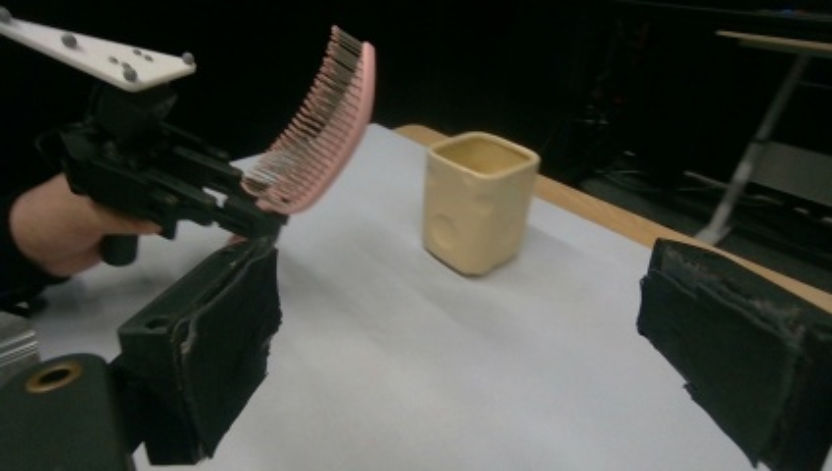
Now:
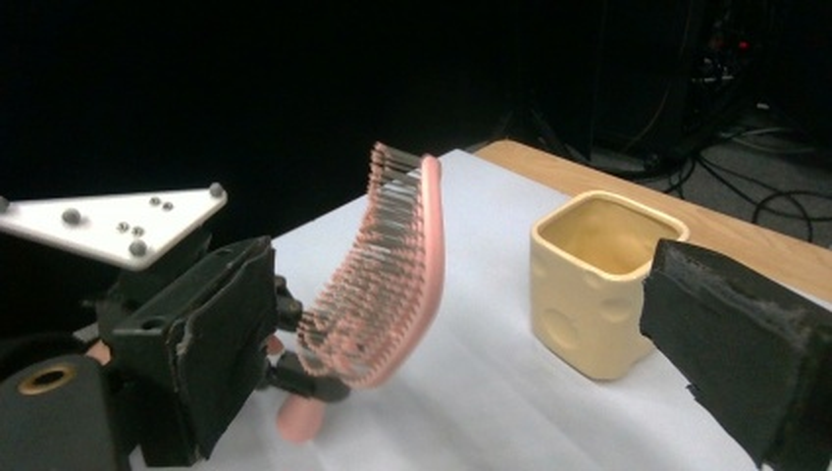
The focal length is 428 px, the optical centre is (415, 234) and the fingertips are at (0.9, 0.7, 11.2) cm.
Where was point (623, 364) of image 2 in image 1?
[487, 259]
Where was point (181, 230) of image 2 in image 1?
[160, 76]
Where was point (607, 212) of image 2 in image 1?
[486, 151]
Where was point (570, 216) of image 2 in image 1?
[459, 149]
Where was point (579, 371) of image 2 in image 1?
[456, 271]
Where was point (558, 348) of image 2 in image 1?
[440, 251]
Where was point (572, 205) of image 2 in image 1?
[461, 139]
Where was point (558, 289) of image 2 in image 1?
[444, 194]
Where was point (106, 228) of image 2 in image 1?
[100, 57]
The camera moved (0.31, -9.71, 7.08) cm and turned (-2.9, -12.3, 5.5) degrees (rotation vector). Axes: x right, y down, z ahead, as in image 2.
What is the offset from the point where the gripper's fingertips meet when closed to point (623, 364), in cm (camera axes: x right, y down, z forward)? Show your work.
Same point in image 1: (487, 259)
Lens distortion: small
With the camera's turn undone = (487, 259) rotated by (2.9, 12.3, -5.5) degrees = (588, 226)
Disparity in y = 226 - 364 = -138 px
Pixels from centre = 226 - 234 = -8 px
Depth = (focal length × move down - pixels from centre × move ahead) / disparity = (428 × (-9.71) - (-8) × 7.08) / (-138) = (-4155.88 - (-56.64)) / (-138) = -4099.24 / (-138) = 29.7 cm
Right of the camera = (x - centre x) × depth / focal length = (623 - 415) × 29.7 / 428 = 14.4 cm
Down from the camera = (y - centre y) × depth / focal length = (364 - 234) × 29.7 / 428 = 9.0 cm
Offset = (right, down, depth) - fingertips = (14.4, 9.0, 29.7) - (0.9, 0.7, 11.2) = (13.5, 8.3, 18.5) cm
Between the fingers? no
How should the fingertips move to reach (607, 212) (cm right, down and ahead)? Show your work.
Same point in image 1: (486, 151)
Lens distortion: small
With the camera's turn undone = (486, 151) rotated by (2.9, 12.3, -5.5) degrees = (577, 111)
Disparity in y = 111 - 212 = -101 px
Pixels from centre = 111 - 234 = -123 px
Depth = (focal length × move down - pixels from centre × move ahead) / disparity = (428 × (-9.71) - (-123) × 7.08) / (-101) = (-4155.88 - (-870.84)) / (-101) = -3285.04 / (-101) = 32.5 cm
Right of the camera = (x - centre x) × depth / focal length = (607 - 415) × 32.5 / 428 = 14.6 cm
Down from the camera = (y - centre y) × depth / focal length = (212 - 234) × 32.5 / 428 = -1.7 cm
Offset = (right, down, depth) - fingertips = (14.6, -1.7, 32.5) - (0.9, 0.7, 11.2) = (13.7, -2.4, 21.3) cm
Between the fingers? no
